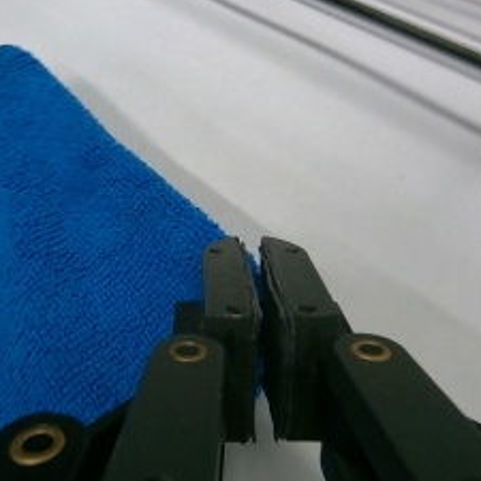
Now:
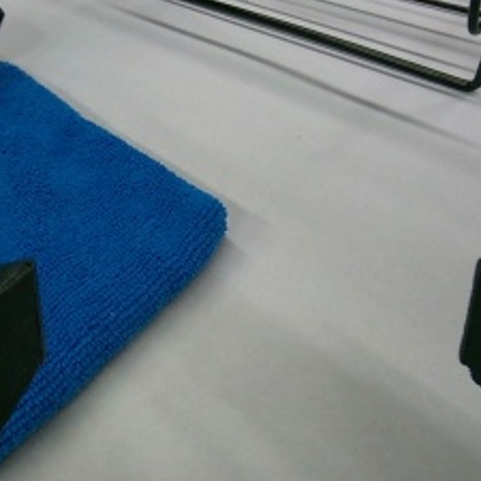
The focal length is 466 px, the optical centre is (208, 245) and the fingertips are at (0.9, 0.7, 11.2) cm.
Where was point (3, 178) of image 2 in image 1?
[3, 226]
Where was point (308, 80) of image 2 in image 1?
[410, 94]
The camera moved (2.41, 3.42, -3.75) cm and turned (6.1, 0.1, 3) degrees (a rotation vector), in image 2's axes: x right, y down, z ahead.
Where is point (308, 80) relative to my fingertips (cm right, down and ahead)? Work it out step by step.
Match in image 1: (410, 94)
Lens distortion: small
Corrected for the turn = (410, 94) rotated by (-6.1, -0.1, -3) degrees = (397, 137)
Parallax in x = 397 - 308 = 89 px
Pixels from centre = 397 - 208 = 189 px
Depth = (focal length * move right - pixels from centre * move ahead) / parallax = (466 * 2.41 - 189 * (-3.75)) / 89 = (1123.06 - (-708.75)) / 89 = 1831.81 / 89 = 20.6 cm
Right of the camera = (x - centre x) * depth / focal length = (308 - 208) * 20.6 / 466 = 4.4 cm
Down from the camera = (y - centre y) * depth / focal length = (80 - 245) * 20.6 / 466 = -7.3 cm
From the fingertips = (right, down, depth) - fingertips = (4.4, -7.3, 20.6) - (0.9, 0.7, 11.2) = (3.5, -8.0, 9.4) cm
Between the fingers? no
